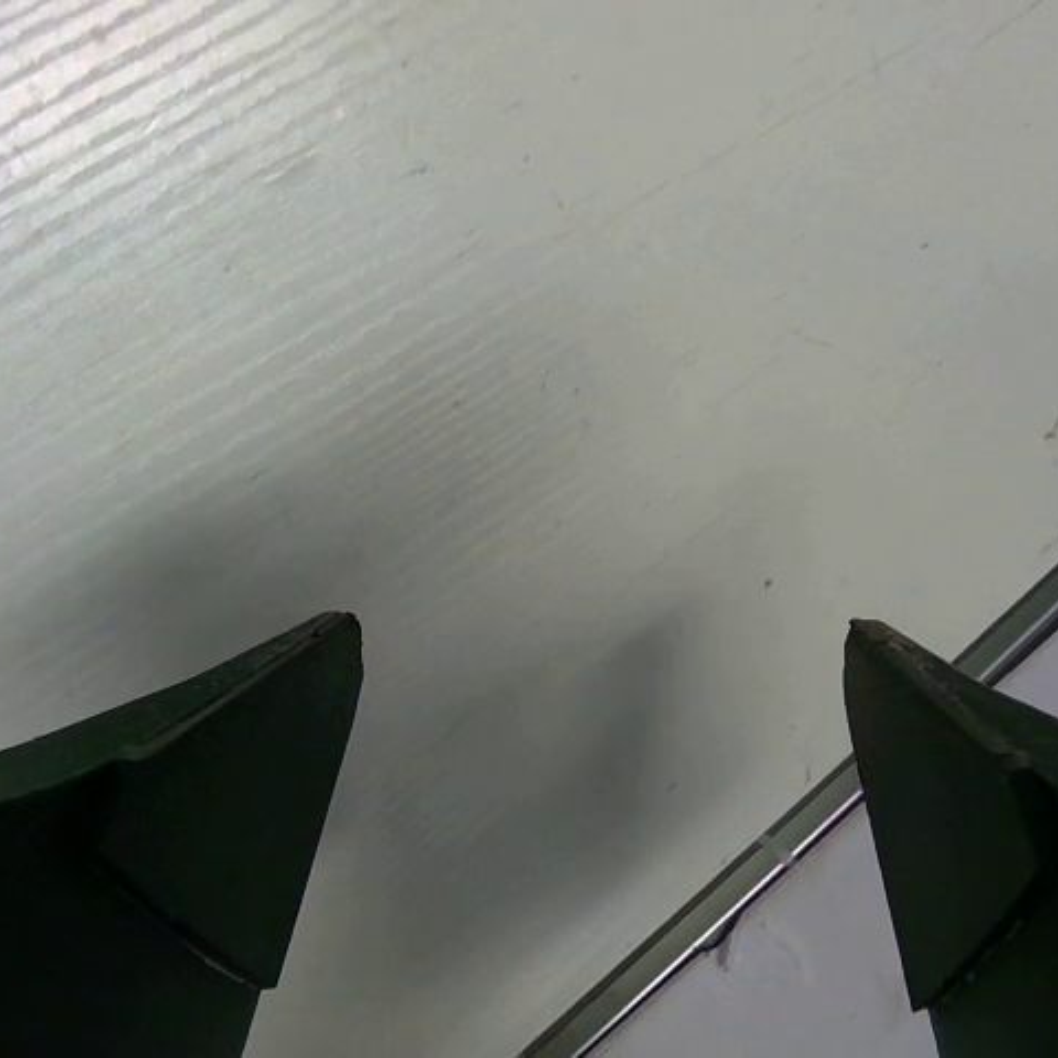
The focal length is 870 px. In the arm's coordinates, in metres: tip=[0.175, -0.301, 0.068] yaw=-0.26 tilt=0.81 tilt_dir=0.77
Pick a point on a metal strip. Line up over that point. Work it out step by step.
Metal strip: at (702, 926)
Where the gripper would land: (496, 568)
Offset right in the picture: about 0.058 m
Offset up in the picture: about -0.114 m
Picture right, in the arm's axes = (cos(yaw), sin(yaw)) = (cos(-0.26), sin(-0.26)) = (0.966, -0.257)
Picture up, in the arm's axes = (-sin(yaw), cos(yaw)) = (0.257, 0.966)
Move = offset right * picture right + offset up * picture up = 0.058 * (0.966, -0.257) + (-0.114) * (0.257, 0.966) = (0.027, -0.125) m
New position = tip + move = (0.175, -0.301) + (0.027, -0.125) = (0.202, -0.426) m
Distance to move = sqrt(0.027^2 + (-0.125)^2) = 0.128 m
Lined up before the move (within 0.02 m)? 0.128 >= 0.02, so no
